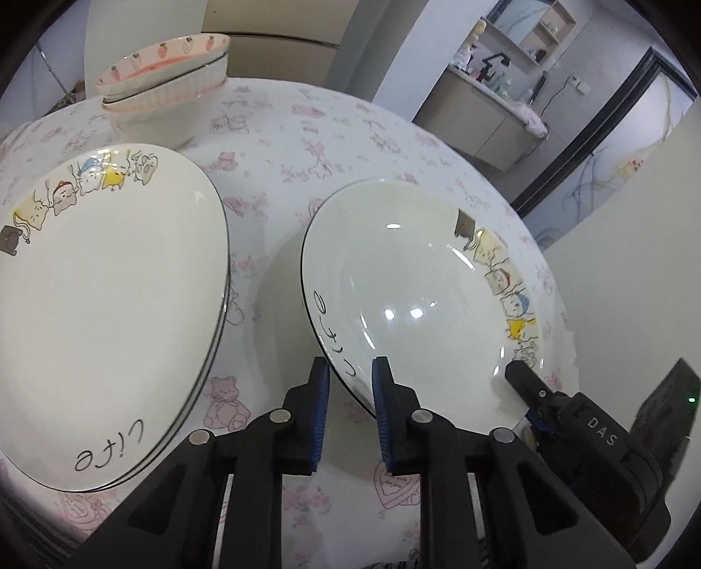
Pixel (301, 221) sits 19 cm from the camera.
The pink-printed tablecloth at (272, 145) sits 22 cm from the camera.
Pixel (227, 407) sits 12 cm from the camera.
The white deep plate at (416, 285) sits 20 cm from the camera.
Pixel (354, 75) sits 113 cm from the camera.
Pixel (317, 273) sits 15 cm from the camera.
